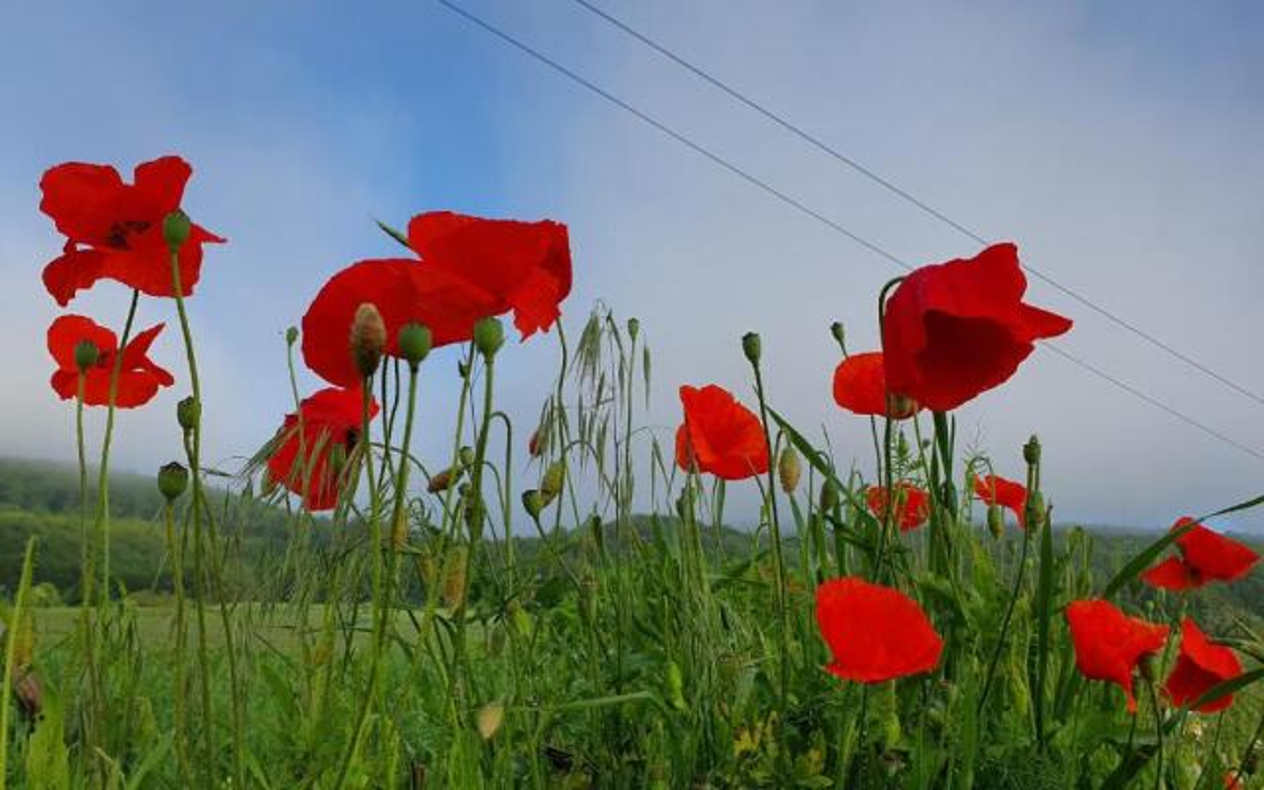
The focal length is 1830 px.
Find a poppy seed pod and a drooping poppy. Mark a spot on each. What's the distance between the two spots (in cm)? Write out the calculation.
Poppy seed pod: pixel (368, 338), depth ≈ 45.5 cm
Drooping poppy: pixel (443, 287), depth ≈ 51.1 cm
Gap across the image ≈ 2.1 cm
Depth gap = 51.1 - 45.5 = 5.6 cm
Total distance = sqrt(gap across the image^2 + depth gap^2) = sqrt(2.1^2 + 5.6^2) = 6.0 cm
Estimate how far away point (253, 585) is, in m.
0.58
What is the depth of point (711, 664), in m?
0.68
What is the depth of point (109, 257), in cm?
63.3
